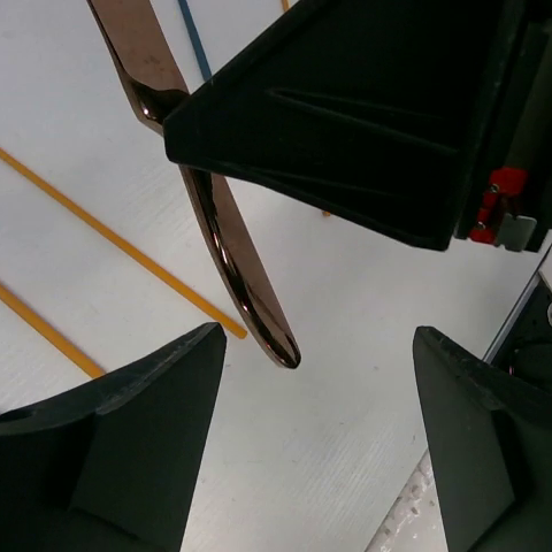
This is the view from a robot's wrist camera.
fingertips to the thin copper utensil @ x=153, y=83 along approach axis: 0.031 m
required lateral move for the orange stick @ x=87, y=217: left
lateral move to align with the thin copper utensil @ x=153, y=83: 0.041 m to the left
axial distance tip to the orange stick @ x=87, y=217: 0.120 m
